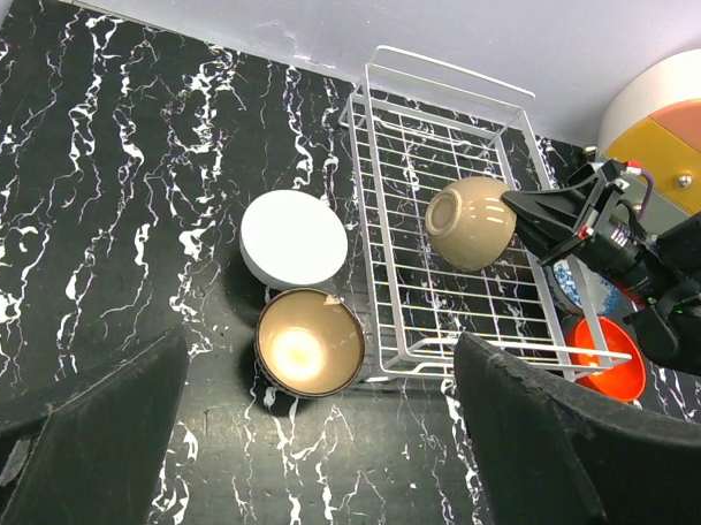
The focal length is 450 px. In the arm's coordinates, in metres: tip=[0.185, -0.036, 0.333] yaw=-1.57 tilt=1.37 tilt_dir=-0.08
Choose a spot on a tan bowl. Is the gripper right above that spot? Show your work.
Tan bowl: pixel (311, 345)
Where the gripper would land: (202, 451)
Error right in the image ≈ 0.100 m
Error up in the image ≈ 0.111 m
Image right, in the arm's axes = (cos(yaw), sin(yaw)) = (cos(-1.57), sin(-1.57)) = (0.001, -1.000)
Image up, in the arm's axes = (-sin(yaw), cos(yaw)) = (1.000, 0.001)
Move = error right * image right + error up * image up = 0.100 * (0.001, -1.000) + 0.111 * (1.000, 0.001) = (0.111, -0.100) m
New position = tip + move = (0.185, -0.036) + (0.111, -0.100) = (0.296, -0.136) m
Length of the move = sqrt(0.111^2 + (-0.100)^2) = 0.149 m
Lined up (within 0.02 m)? 0.149 >= 0.02, so no
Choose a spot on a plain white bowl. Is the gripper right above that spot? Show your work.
Plain white bowl: pixel (292, 235)
Where the gripper would land: (202, 451)
Error right in the image ≈ 0.061 m
Error up in the image ≈ 0.214 m
Image right, in the arm's axes = (cos(yaw), sin(yaw)) = (cos(-1.57), sin(-1.57)) = (0.001, -1.000)
Image up, in the arm's axes = (-sin(yaw), cos(yaw)) = (1.000, 0.001)
Move = error right * image right + error up * image up = 0.061 * (0.001, -1.000) + 0.214 * (1.000, 0.001) = (0.214, -0.061) m
New position = tip + move = (0.185, -0.036) + (0.214, -0.061) = (0.399, -0.097) m
Length of the move = sqrt(0.214^2 + (-0.061)^2) = 0.223 m
Lined up (within 0.02 m)? 0.223 >= 0.02, so no
